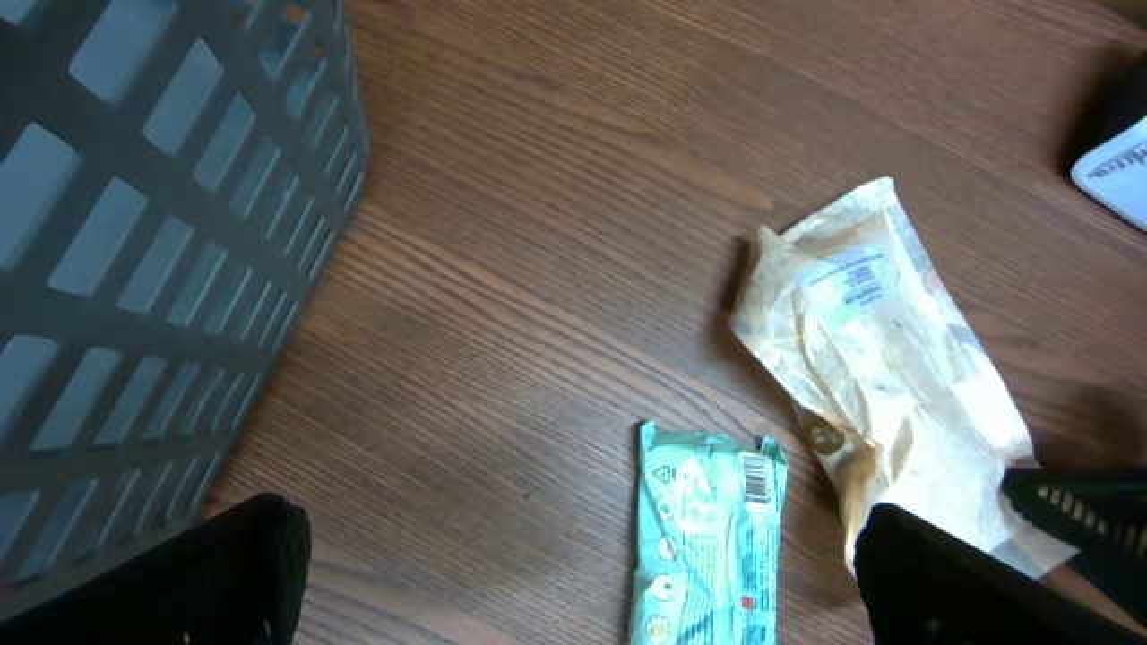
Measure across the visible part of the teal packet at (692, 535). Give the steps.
Real size ≈ 7.1 cm
Edge pixels: (639, 532), (780, 540)
Size in pixels = √((780 − 639)² + (540 − 532)²) = 141 px
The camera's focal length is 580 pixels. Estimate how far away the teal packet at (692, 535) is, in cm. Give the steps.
Distance from the camera = focal length × real size ÷ size in pixels = 580 × 7.1 ÷ 141 = 29.2 cm
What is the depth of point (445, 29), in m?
0.35
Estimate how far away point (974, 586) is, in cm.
6.9
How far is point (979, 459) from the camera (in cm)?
28.5
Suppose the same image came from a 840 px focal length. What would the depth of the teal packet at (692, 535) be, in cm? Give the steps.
Distance from the camera = focal length × real size ÷ size in pixels = 840 × 7.1 ÷ 141 = 42.3 cm
